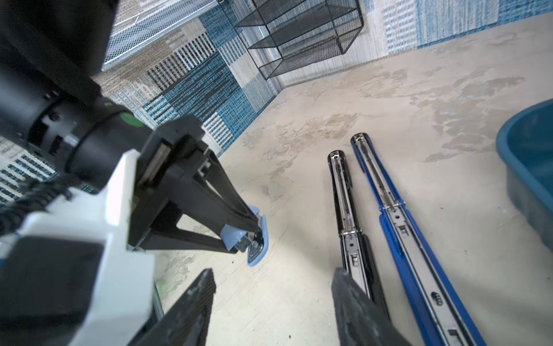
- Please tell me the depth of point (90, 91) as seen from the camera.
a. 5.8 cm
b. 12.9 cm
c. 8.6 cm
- b
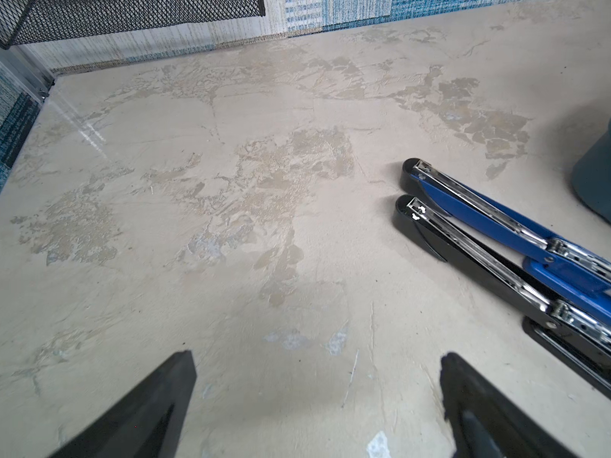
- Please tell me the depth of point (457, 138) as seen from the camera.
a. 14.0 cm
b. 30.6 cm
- b
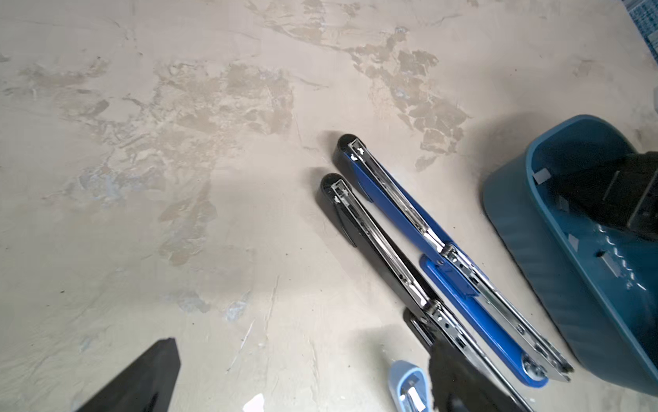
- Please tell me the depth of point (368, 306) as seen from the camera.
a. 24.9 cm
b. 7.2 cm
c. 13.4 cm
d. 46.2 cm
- a
